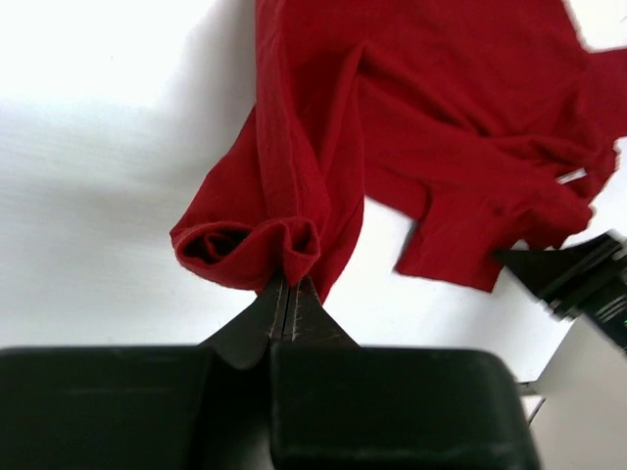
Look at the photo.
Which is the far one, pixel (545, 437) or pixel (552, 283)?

Pixel (545, 437).

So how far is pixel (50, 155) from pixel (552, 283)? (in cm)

47.8cm.

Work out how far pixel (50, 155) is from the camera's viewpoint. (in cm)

24.1cm.

